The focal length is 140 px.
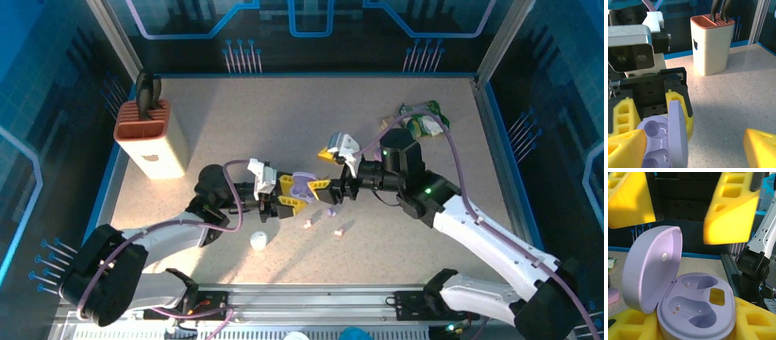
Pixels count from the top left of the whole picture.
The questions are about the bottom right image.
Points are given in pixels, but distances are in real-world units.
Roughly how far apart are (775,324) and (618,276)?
1.764 ft

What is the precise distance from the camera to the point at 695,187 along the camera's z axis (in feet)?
0.449

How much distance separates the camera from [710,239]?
0.076m

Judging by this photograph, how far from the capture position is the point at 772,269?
2.086ft

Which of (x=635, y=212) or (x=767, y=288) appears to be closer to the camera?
(x=635, y=212)

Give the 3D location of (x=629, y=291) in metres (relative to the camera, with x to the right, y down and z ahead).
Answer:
(-0.023, 0.013, 0.052)

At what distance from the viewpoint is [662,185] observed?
0.146 meters

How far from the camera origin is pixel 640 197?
12.0 centimetres

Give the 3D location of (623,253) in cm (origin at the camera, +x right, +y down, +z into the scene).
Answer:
(-33.8, -1.2, 68.1)

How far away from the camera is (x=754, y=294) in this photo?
436mm

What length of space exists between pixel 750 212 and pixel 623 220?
0.299 feet

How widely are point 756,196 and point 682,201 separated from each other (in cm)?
9.1

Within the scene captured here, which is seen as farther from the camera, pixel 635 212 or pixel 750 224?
pixel 635 212

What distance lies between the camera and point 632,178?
0.108m

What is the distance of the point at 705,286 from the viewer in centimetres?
9.4

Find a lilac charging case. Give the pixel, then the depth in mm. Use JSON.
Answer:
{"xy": [699, 312], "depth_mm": 70}

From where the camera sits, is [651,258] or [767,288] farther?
[767,288]

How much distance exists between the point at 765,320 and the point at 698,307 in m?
0.032
